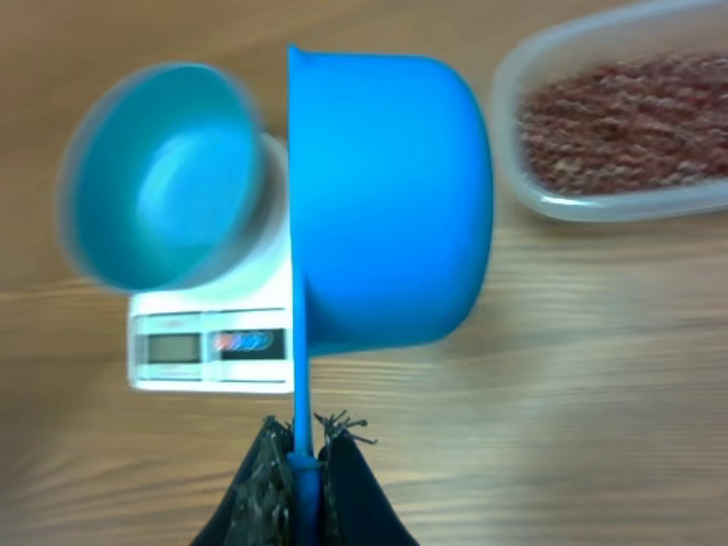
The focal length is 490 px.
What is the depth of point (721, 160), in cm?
26.3
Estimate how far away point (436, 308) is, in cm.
10.7
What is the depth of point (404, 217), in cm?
9.9
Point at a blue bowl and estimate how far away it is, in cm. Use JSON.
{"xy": [163, 164], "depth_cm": 41.4}
